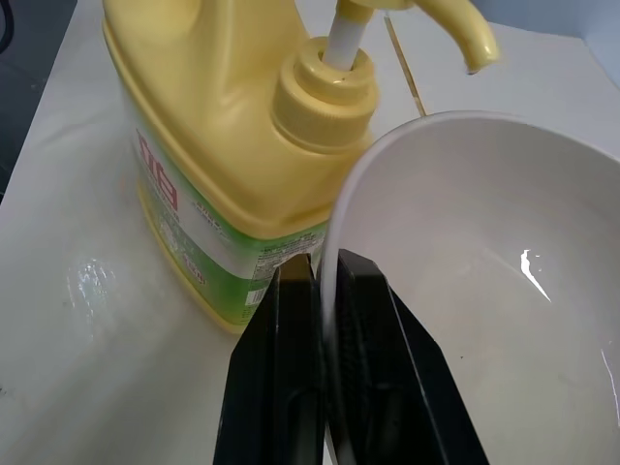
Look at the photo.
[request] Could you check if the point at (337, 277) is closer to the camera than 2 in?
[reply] No.
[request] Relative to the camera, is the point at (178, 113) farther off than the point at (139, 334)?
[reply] No.
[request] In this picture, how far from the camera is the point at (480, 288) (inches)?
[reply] 5.5 in.
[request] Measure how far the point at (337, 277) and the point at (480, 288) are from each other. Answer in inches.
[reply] 3.3 in.
